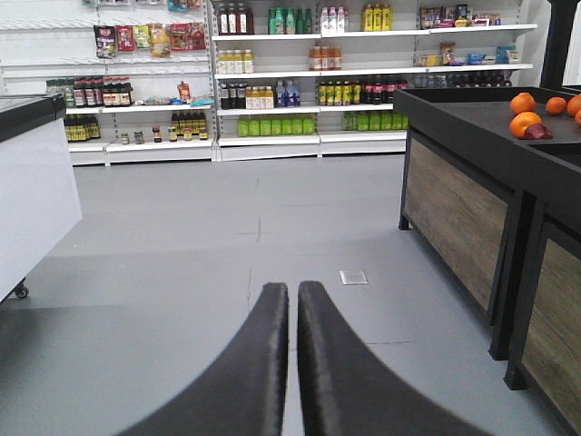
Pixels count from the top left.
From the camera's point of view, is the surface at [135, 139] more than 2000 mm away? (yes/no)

yes

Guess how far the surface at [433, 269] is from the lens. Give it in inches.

Along the camera's viewing axis, the surface at [433, 269] is 80.7 in out.

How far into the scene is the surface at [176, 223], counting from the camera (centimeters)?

In this image, the depth of the surface at [176, 223] is roughly 264.3 cm.

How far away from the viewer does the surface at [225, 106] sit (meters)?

Along the camera's viewing axis, the surface at [225, 106] is 3.940 m out.

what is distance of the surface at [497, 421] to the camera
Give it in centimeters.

The estimated depth of the surface at [497, 421] from the camera is 124.9 cm.

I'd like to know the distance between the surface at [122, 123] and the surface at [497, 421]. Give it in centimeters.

The distance from the surface at [122, 123] to the surface at [497, 421] is 377.7 cm.

